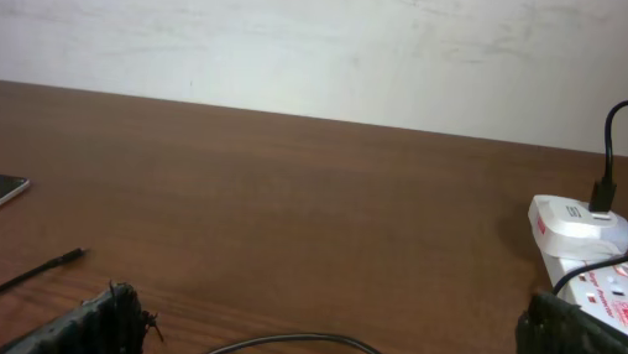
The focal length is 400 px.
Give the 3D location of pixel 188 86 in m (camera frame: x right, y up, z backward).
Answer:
(-0.208, 0.152, -0.674)

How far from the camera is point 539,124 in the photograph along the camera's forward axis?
57.3 centimetres

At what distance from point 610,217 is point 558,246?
0.228ft

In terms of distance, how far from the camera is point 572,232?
0.334 meters

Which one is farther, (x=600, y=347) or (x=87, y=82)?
(x=87, y=82)

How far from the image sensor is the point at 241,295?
1.081ft

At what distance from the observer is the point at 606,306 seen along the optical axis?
0.947 ft

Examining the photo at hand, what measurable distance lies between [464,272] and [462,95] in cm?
31.6

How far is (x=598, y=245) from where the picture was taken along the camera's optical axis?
331 mm

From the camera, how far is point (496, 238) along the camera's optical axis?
1.304 ft

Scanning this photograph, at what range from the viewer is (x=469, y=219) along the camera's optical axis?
0.424m

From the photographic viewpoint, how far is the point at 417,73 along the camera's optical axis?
0.579m

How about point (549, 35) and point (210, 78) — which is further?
point (210, 78)

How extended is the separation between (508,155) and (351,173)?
0.239 metres

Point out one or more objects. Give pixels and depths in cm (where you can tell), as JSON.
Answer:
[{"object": "cable", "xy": [284, 338]}, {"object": "adapter", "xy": [577, 223], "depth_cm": 34.1}]

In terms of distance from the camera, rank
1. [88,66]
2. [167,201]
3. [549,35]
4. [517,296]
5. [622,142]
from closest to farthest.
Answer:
1. [517,296]
2. [167,201]
3. [549,35]
4. [622,142]
5. [88,66]

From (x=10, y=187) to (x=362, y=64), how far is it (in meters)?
0.460

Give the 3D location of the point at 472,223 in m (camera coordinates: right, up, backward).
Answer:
(0.169, -0.049, -0.419)
